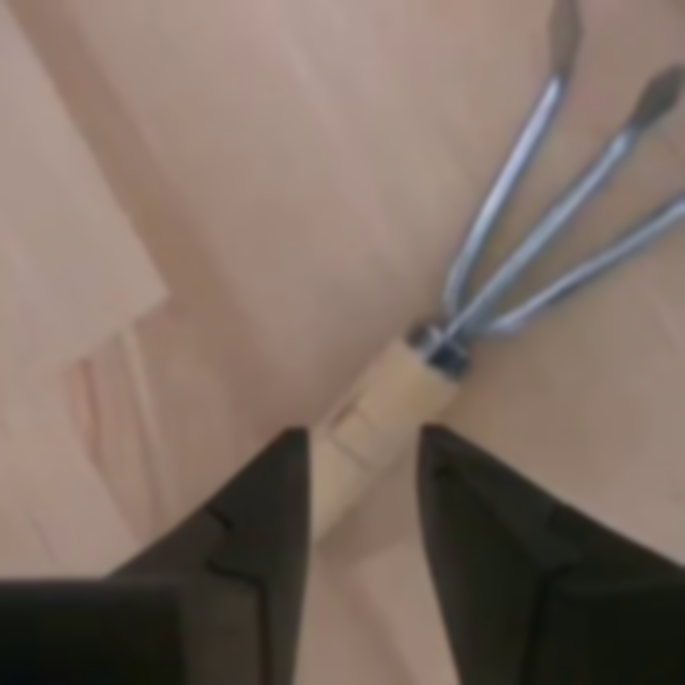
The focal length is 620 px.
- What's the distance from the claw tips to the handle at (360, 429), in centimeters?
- 1.5cm
